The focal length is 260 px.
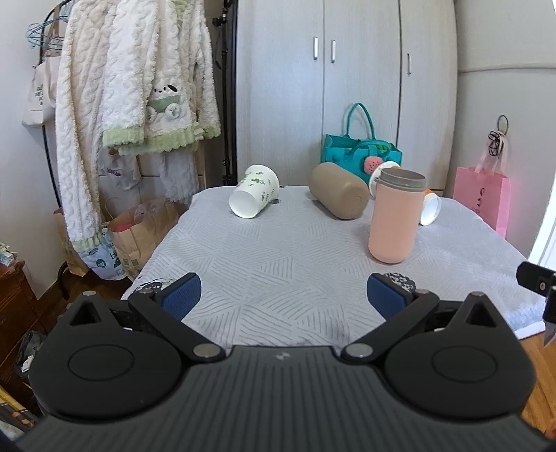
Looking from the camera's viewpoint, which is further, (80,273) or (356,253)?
(80,273)

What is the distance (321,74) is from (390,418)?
3.456 ft

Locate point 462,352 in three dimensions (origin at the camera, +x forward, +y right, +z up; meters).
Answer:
(0.050, 0.048, -0.037)

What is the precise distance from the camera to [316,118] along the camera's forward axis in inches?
38.22

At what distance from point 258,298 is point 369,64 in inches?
40.15

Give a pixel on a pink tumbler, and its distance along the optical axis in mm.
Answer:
(394,216), 277 mm

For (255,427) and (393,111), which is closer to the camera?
(255,427)

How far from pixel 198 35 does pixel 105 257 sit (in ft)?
3.17

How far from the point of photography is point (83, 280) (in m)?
1.06

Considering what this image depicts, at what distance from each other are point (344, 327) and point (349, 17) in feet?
3.59

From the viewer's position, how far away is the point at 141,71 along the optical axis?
501 mm

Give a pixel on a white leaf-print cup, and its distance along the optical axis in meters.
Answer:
[254, 195], 0.393 meters

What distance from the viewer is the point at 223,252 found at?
1.051 feet

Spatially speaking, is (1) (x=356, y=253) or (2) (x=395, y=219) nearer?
(2) (x=395, y=219)

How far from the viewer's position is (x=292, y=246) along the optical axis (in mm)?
341

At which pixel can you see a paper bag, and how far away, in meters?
(139,229), 0.882 meters

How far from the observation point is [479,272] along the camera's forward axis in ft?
0.91

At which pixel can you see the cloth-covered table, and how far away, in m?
(278,264), 0.303 m

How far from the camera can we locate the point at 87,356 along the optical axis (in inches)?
1.81

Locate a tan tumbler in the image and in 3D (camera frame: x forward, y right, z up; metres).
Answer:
[339,195], at (0.392, 0.088, 0.031)

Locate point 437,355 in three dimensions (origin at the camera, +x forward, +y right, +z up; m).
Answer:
(0.051, 0.040, -0.036)

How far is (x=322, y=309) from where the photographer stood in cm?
23.5
